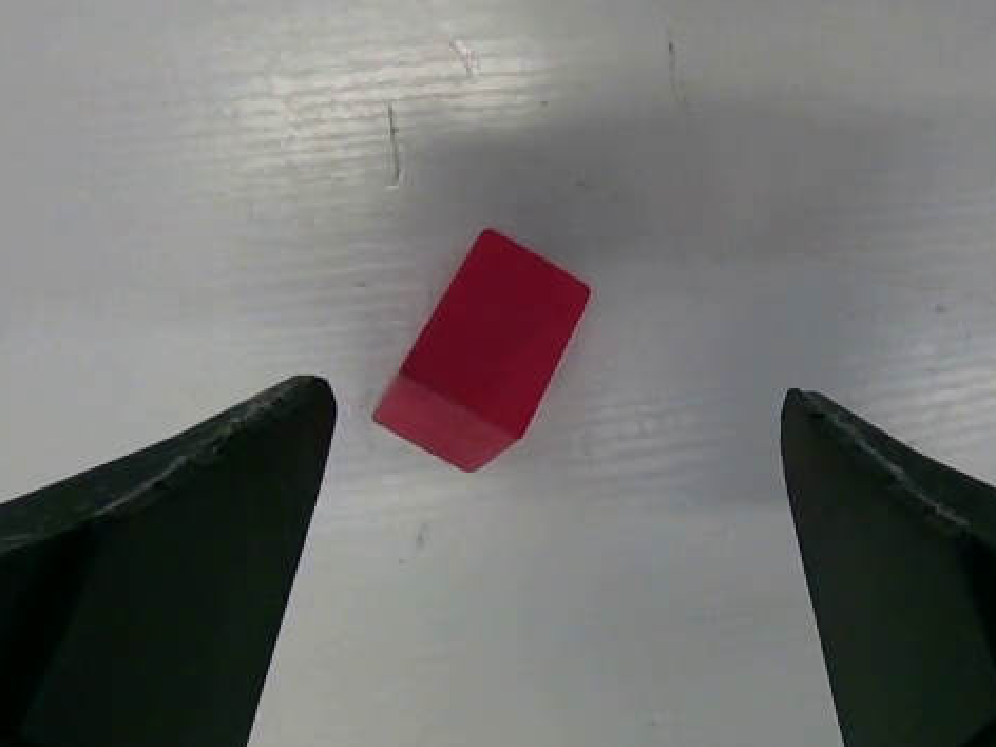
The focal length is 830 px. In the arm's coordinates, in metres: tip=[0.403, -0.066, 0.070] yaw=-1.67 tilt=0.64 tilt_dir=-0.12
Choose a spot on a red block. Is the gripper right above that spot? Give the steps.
Red block: at (469, 387)
Spot straight below the gripper: (556, 345)
Offset right in the image: about -0.019 m
Offset up in the image: about -0.006 m
Image right, in the arm's axes = (cos(yaw), sin(yaw)) = (cos(-1.67), sin(-1.67)) = (-0.099, -0.995)
Image up, in the arm's axes = (-sin(yaw), cos(yaw)) = (0.995, -0.099)
Move = offset right * image right + offset up * image up = -0.019 * (-0.099, -0.995) + (-0.006) * (0.995, -0.099) = (-0.004, 0.019) m
New position = tip + move = (0.403, -0.066) + (-0.004, 0.019) = (0.399, -0.047) m
Length of the move = sqrt((-0.004)^2 + 0.019^2) = 0.019 m
Lined up (within 0.02 m)? 0.019 < 0.02, so yes
